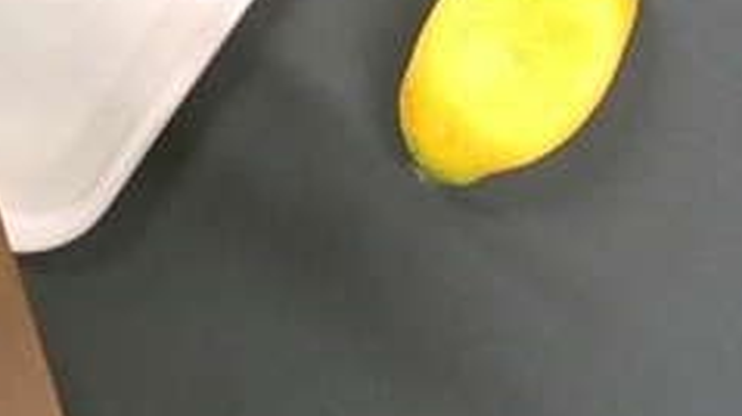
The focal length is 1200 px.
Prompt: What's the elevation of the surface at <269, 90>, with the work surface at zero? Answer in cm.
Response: approx. 0.0 cm

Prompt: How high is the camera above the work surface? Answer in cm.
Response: approx. 37.0 cm

